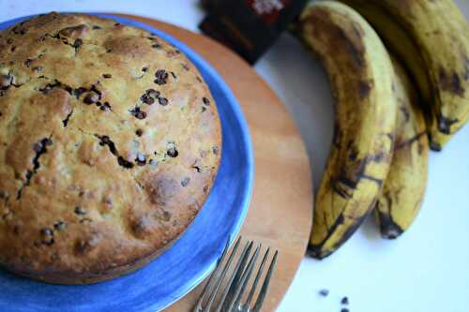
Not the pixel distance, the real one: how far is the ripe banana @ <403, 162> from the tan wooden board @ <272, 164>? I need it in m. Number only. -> 0.107
